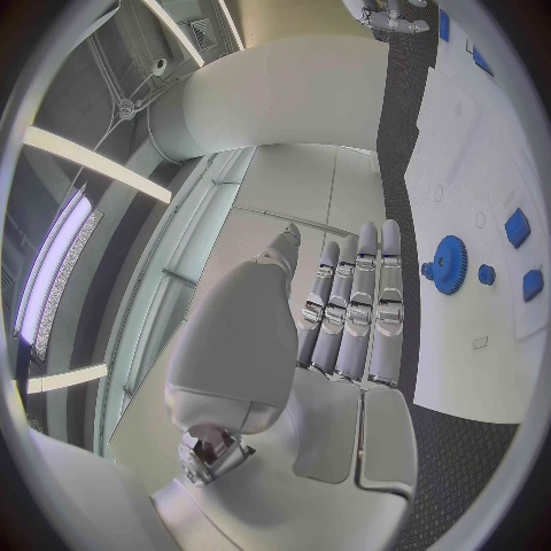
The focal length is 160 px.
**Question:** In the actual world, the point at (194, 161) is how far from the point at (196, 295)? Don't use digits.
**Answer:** Five feet

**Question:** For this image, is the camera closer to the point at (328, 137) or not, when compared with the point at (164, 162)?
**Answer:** Yes

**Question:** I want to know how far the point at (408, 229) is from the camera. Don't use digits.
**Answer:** One foot

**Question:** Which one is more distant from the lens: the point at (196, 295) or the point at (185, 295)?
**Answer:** The point at (185, 295)

